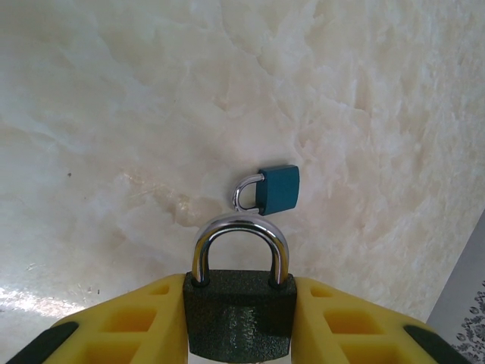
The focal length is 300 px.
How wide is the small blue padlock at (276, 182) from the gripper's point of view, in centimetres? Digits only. 3.7
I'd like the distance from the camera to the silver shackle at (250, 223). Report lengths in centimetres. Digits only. 8.2
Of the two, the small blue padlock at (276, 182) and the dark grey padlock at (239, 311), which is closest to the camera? dark grey padlock
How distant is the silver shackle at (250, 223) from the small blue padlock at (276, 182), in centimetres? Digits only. 15.4
